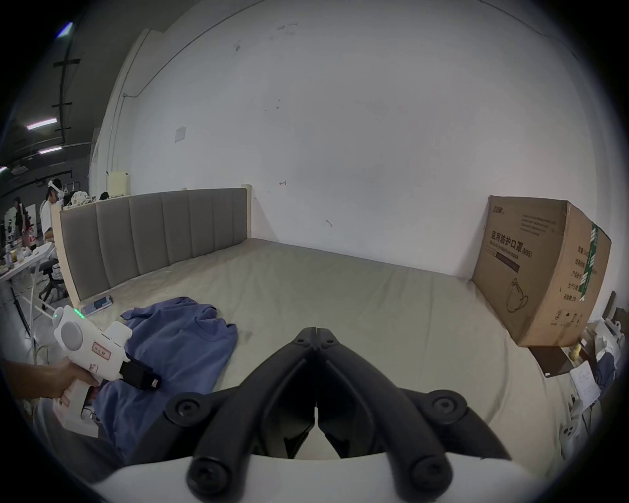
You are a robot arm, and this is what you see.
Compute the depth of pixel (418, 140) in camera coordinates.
I'd say 78.2cm.
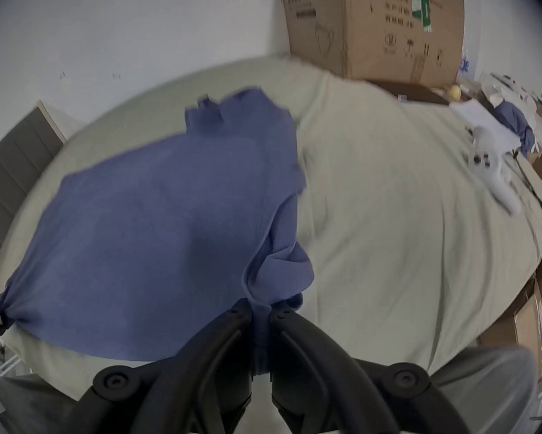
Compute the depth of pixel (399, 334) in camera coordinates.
I'd say 11.7cm.
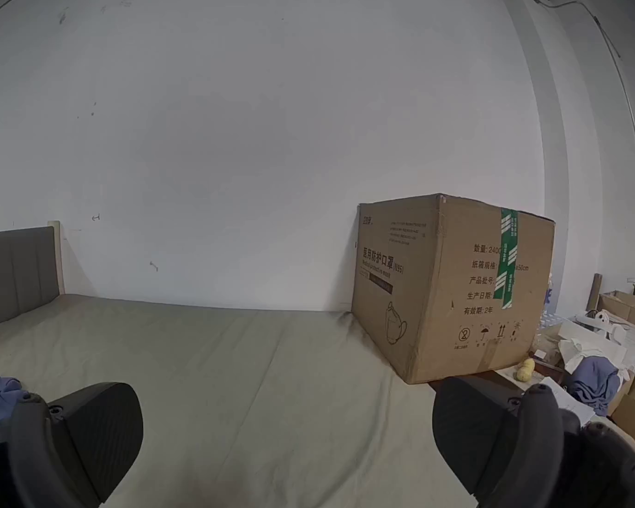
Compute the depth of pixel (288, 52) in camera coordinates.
I'd say 101.6cm.
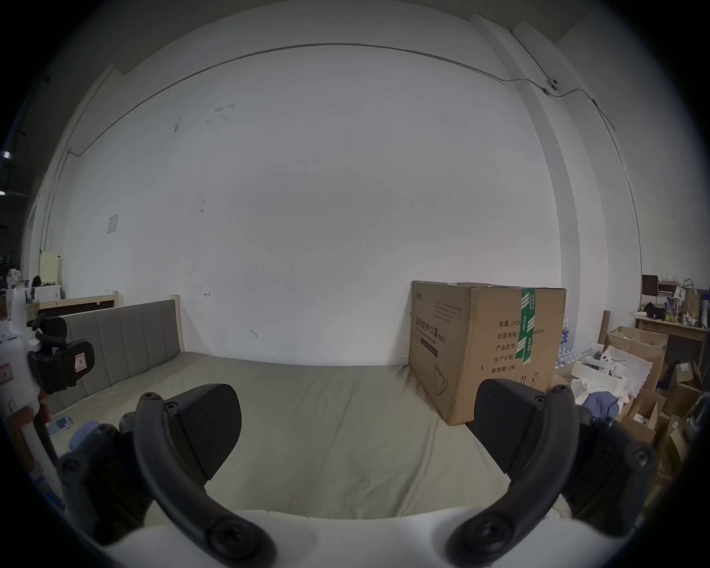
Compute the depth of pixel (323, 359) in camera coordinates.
I'd say 116.9cm.
